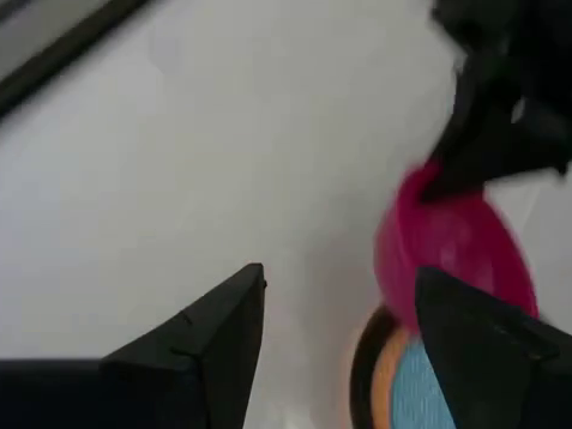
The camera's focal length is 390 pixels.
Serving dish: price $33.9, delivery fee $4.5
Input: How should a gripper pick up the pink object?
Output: pinch it gently by the rim
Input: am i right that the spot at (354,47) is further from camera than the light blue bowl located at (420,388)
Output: Yes
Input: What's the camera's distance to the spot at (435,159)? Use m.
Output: About 0.231 meters
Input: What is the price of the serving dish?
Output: $33.9
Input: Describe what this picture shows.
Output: A blurry view of a pale surface with black gripper fingers at the bottom, a pink bowl-like object touched by a dark gripper-like shape on the right, and a round light blue item with an orange and dark edge below it.
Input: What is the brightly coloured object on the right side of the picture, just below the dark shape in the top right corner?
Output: a pink bowl-like object
